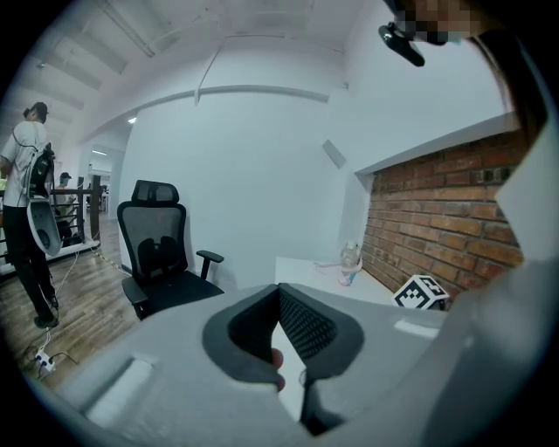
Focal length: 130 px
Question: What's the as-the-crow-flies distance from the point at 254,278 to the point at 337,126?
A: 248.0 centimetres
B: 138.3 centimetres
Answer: B

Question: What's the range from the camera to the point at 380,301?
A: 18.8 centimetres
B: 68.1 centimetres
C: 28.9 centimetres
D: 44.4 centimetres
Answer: D

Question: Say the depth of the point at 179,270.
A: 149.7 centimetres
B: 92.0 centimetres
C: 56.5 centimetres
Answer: B

